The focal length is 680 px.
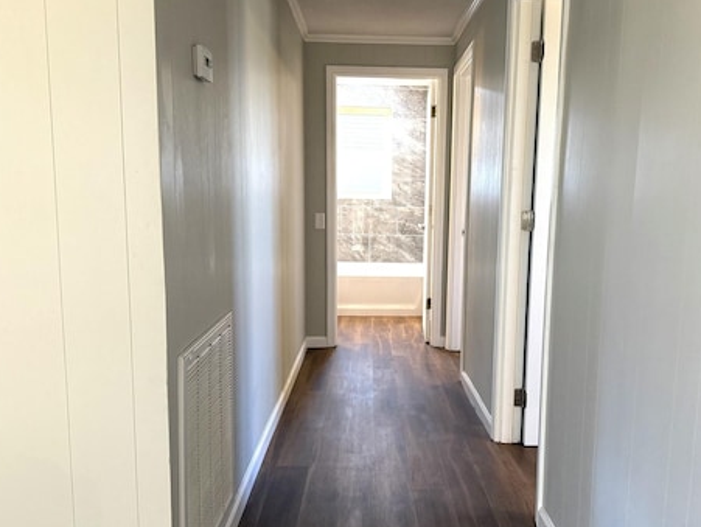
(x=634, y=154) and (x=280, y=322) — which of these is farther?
(x=280, y=322)

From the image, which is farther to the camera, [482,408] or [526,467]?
[482,408]

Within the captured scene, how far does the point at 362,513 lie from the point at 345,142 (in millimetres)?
4928

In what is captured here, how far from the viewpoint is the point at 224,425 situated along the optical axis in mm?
2238

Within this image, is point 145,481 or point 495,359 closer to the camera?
point 145,481

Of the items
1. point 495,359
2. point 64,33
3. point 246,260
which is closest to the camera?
point 64,33

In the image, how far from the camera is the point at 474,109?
4103mm

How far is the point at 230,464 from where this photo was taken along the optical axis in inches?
92.7

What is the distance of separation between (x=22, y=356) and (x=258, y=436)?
151cm

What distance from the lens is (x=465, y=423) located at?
3604mm

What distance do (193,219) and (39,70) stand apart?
0.50m

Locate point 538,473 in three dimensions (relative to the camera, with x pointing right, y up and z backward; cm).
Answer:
(68, -76, -241)

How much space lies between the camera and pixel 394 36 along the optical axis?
516 cm

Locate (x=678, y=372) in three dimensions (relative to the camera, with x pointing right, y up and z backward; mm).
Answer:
(691, -229, -1385)

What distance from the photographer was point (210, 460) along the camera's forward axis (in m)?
2.06

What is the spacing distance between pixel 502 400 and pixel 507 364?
193mm

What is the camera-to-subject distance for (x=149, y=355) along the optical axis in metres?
1.63

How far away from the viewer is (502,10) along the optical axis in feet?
11.1

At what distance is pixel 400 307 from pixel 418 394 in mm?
2659

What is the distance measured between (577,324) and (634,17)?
865 millimetres

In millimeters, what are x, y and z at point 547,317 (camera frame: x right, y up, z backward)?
(686, -189, -2328)

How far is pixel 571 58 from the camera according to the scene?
2192 mm

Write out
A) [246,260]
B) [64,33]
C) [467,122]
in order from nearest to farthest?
[64,33], [246,260], [467,122]
